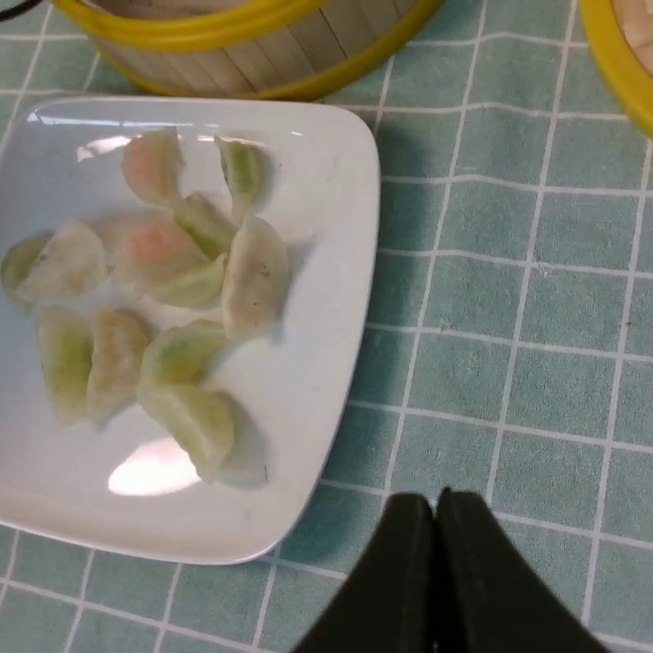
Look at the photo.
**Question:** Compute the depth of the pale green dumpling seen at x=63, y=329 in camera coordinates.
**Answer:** 44 centimetres, roughly.

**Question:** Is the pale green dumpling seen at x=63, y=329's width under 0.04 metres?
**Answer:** Yes

